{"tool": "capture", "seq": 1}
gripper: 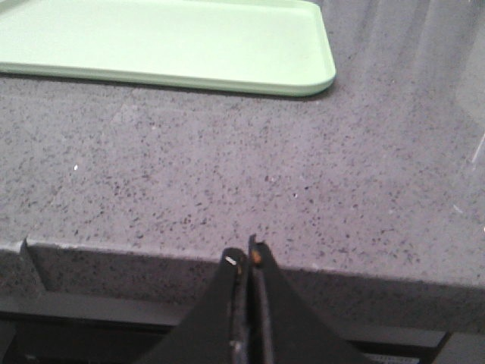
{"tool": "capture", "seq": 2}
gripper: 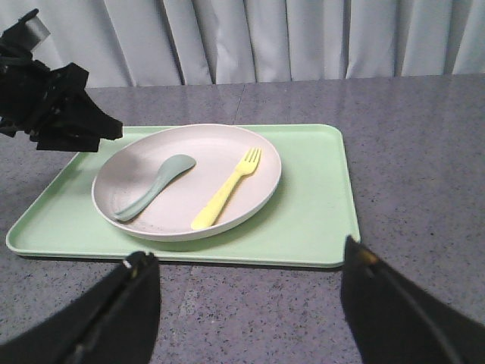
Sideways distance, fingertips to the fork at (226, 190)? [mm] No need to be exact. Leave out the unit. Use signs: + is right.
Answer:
-21
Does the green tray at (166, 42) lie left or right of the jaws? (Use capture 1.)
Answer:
left
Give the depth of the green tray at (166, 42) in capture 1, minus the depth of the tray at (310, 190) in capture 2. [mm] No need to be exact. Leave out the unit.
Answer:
-70
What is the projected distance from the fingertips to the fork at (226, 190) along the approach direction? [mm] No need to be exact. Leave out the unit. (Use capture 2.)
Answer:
311
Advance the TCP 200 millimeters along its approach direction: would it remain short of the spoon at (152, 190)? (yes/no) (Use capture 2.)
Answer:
Yes
